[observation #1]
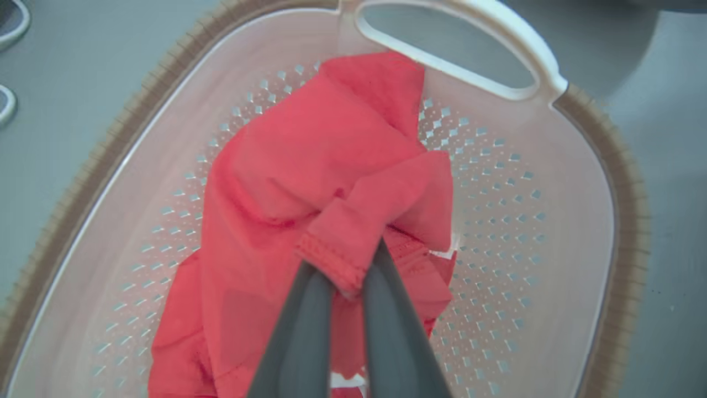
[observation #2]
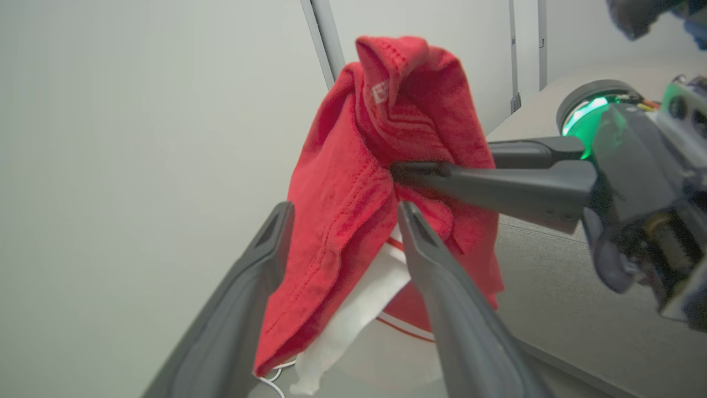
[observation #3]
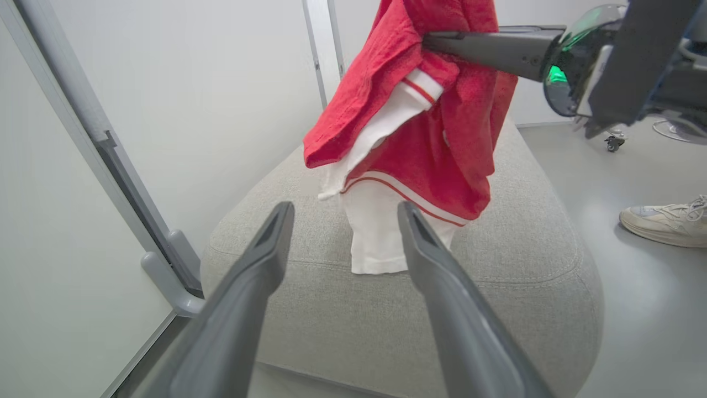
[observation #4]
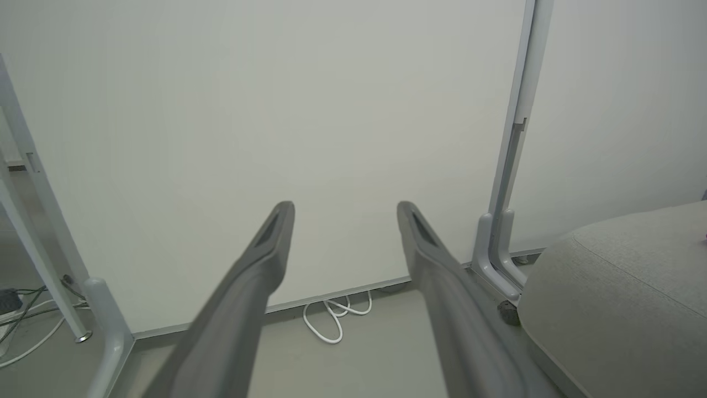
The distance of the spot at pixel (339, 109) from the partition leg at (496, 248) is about 63.9 centimetres.
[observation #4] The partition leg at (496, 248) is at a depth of 81.5 centimetres.
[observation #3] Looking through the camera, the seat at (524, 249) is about 28.7 centimetres away.
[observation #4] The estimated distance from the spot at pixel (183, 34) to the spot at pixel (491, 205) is 80.0 centimetres.
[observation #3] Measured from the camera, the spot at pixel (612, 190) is 86.6 centimetres away.
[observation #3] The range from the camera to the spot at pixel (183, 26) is 66.8 centimetres.
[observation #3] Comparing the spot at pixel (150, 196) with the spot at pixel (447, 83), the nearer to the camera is the spot at pixel (447, 83).
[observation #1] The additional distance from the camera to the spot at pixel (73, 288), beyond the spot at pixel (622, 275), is 3.5 centimetres.
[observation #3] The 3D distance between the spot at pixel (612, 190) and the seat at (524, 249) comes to 89.6 centimetres.
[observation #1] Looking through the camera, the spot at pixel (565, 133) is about 12.3 centimetres away.
